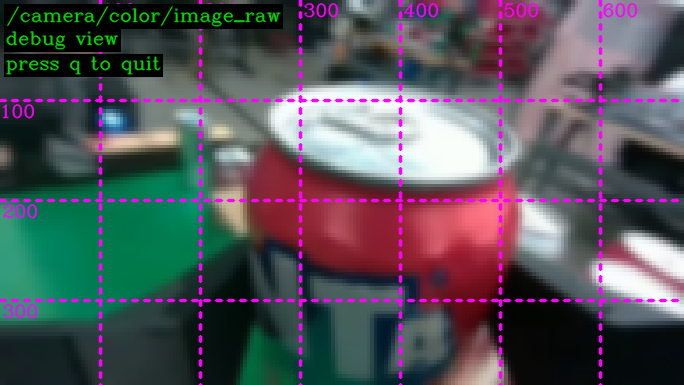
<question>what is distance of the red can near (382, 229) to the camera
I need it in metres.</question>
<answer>0.062 m.</answer>
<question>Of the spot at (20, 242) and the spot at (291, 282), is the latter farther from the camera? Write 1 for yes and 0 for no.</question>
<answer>0</answer>
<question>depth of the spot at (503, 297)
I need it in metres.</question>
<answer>0.085 m.</answer>
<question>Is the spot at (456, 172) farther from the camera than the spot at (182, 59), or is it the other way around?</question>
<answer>The spot at (182, 59).</answer>
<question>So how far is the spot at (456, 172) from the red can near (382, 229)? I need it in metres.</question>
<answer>0.018 m.</answer>
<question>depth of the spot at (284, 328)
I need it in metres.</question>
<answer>0.077 m.</answer>
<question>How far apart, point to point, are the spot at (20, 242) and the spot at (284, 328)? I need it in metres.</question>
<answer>0.572 m.</answer>
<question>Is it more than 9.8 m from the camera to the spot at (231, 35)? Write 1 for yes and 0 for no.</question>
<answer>0</answer>
